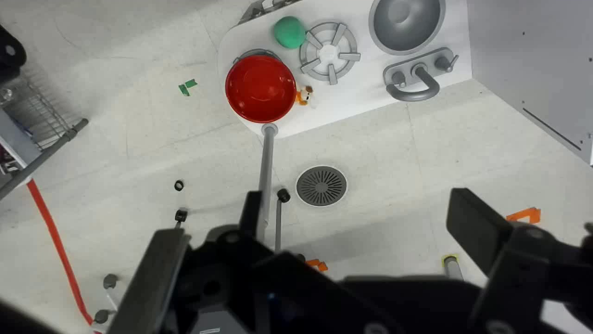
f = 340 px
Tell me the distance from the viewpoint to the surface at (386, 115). Approximately 1.35 metres.
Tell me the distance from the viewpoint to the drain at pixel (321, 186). Approximately 1.55 metres.
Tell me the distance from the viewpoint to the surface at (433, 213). Approximately 1.63 metres.
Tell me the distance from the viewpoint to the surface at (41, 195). Approximately 1.58 metres.
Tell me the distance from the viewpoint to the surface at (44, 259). Approximately 1.82 metres.
